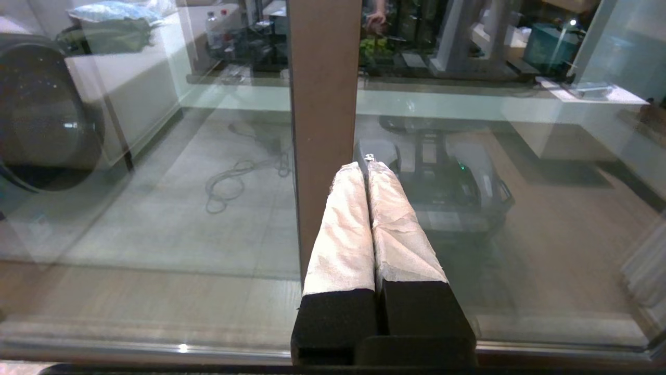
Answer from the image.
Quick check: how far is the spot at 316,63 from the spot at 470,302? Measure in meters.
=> 0.528 meters
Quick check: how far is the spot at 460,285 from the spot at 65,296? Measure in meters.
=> 0.734 meters
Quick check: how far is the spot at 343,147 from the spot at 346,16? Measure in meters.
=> 0.095 meters
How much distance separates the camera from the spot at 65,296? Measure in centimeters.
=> 63.4 centimeters
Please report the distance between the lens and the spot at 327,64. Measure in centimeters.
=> 23.4 centimeters
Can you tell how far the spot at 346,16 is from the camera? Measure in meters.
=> 0.215 meters
